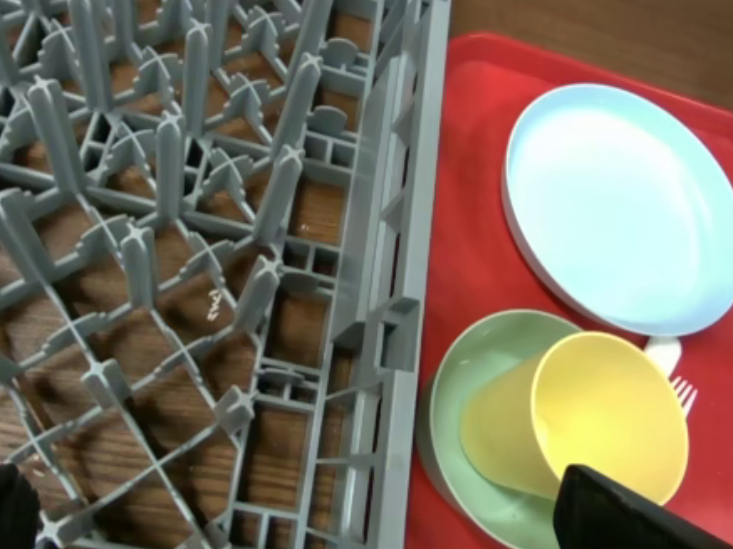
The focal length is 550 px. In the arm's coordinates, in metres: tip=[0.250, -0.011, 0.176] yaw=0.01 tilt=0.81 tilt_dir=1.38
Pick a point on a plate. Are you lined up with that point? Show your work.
Plate: at (621, 203)
Where the gripper would land, going straight down: (215, 488)
Offset right in the image ~ 0.273 m
Offset up in the image ~ 0.190 m
Image right, in the arm's axes = (cos(yaw), sin(yaw)) = (cos(0.01), sin(0.01)) = (1.000, 0.010)
Image up, in the arm's axes = (-sin(yaw), cos(yaw)) = (-0.010, 1.000)
Move = offset right * image right + offset up * image up = 0.273 * (1.000, 0.010) + 0.190 * (-0.010, 1.000) = (0.271, 0.193) m
Goal = tip + move = (0.250, -0.011) + (0.271, 0.193) = (0.521, 0.182) m
Distance to move = sqrt(0.271**2 + 0.193**2) = 0.333 m
Lined up (within 0.02 m)? 0.333 >= 0.02, so no
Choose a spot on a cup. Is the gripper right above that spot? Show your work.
Cup: at (581, 408)
Where the gripper would land, going straight down: (215, 488)
Offset right in the image ~ 0.177 m
Offset up in the image ~ 0.039 m
Image right, in the arm's axes = (cos(yaw), sin(yaw)) = (cos(0.01), sin(0.01)) = (1.000, 0.010)
Image up, in the arm's axes = (-sin(yaw), cos(yaw)) = (-0.010, 1.000)
Move = offset right * image right + offset up * image up = 0.177 * (1.000, 0.010) + 0.039 * (-0.010, 1.000) = (0.177, 0.041) m
Goal = tip + move = (0.250, -0.011) + (0.177, 0.041) = (0.427, 0.030) m
Distance to move = sqrt(0.177**2 + 0.041**2) = 0.182 m
Lined up (within 0.02 m)? 0.182 >= 0.02, so no
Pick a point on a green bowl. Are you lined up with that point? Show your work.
Green bowl: at (517, 333)
Where the gripper would land, going straight down: (215, 488)
Offset right in the image ~ 0.158 m
Offset up in the image ~ 0.081 m
Image right, in the arm's axes = (cos(yaw), sin(yaw)) = (cos(0.01), sin(0.01)) = (1.000, 0.010)
Image up, in the arm's axes = (-sin(yaw), cos(yaw)) = (-0.010, 1.000)
Move = offset right * image right + offset up * image up = 0.158 * (1.000, 0.010) + 0.081 * (-0.010, 1.000) = (0.157, 0.083) m
Goal = tip + move = (0.250, -0.011) + (0.157, 0.083) = (0.407, 0.072) m
Distance to move = sqrt(0.157**2 + 0.083**2) = 0.178 m
Lined up (within 0.02 m)? 0.178 >= 0.02, so no
